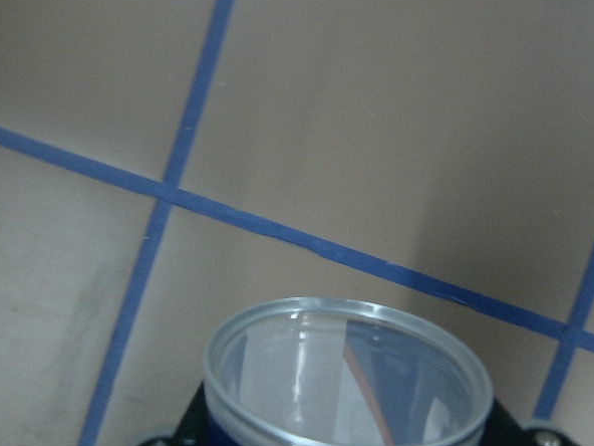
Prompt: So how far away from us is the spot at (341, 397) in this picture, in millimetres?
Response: Estimated at 187 millimetres.

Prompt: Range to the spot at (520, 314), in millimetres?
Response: Looks like 256 millimetres.

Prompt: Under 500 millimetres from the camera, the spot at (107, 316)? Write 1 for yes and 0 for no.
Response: 1

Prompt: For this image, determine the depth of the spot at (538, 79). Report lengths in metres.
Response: Its depth is about 0.248 metres.

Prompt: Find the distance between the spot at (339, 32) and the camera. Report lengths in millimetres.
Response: 251 millimetres, roughly.

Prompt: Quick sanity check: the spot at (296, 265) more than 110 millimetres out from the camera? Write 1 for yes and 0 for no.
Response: 1

